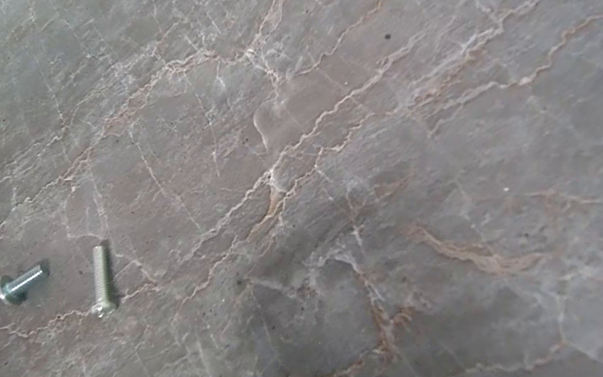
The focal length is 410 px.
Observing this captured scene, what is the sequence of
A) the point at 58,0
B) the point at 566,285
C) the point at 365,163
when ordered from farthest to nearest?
the point at 58,0 → the point at 365,163 → the point at 566,285

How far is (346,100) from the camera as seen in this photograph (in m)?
0.13

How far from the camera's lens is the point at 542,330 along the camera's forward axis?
103mm

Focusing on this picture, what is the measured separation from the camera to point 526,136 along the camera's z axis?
0.11 metres

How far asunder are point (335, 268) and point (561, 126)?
2.71 inches

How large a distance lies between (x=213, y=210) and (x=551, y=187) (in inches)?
3.81

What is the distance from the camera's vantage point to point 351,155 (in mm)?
127

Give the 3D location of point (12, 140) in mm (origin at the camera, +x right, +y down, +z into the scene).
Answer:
(-129, -20, 175)

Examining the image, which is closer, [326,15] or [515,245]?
[515,245]

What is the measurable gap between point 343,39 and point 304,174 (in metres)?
0.04

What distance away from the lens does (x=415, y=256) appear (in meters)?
0.12

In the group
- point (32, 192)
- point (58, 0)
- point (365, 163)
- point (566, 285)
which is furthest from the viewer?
point (58, 0)

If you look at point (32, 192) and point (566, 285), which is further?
point (32, 192)

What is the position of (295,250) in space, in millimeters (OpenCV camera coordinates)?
(-2, 17, 125)

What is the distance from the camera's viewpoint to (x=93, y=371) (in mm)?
136

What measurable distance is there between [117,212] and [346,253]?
8.6 cm

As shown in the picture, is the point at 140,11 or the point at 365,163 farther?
the point at 140,11

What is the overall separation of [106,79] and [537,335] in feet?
0.55

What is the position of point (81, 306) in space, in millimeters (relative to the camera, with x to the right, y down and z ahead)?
(-79, 39, 143)

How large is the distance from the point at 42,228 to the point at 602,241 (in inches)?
7.15

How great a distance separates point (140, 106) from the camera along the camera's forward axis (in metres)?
0.16

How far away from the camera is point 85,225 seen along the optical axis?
15.1 cm

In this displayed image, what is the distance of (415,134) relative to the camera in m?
0.12
